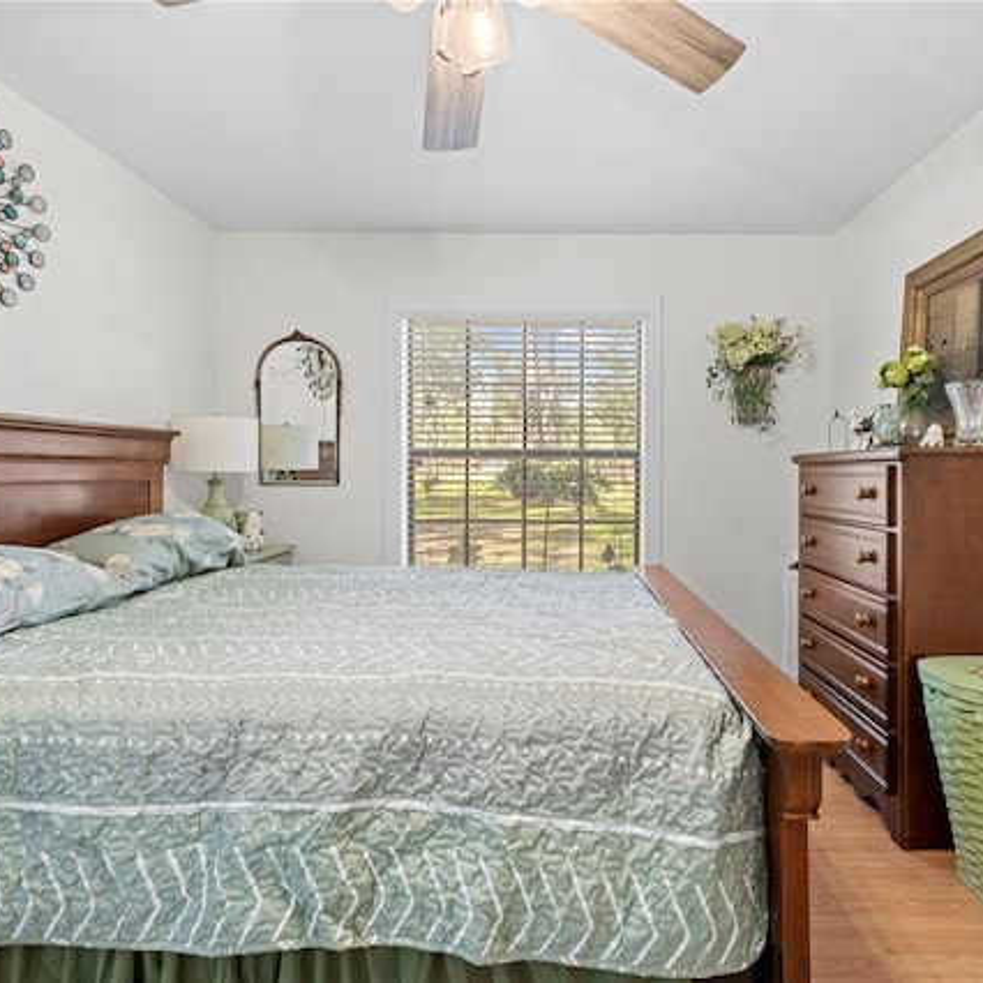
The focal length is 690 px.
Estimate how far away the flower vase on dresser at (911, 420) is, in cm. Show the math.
Edge pixels: (912, 398), (915, 445)
Physical size ≈ 16.8 cm
Size in the image = √((915 − 912)² + (445 − 398)²) = 47 px
Depth = focal length × physical size / size in the image = 690 × 16.8 / 47 = 246.6 cm
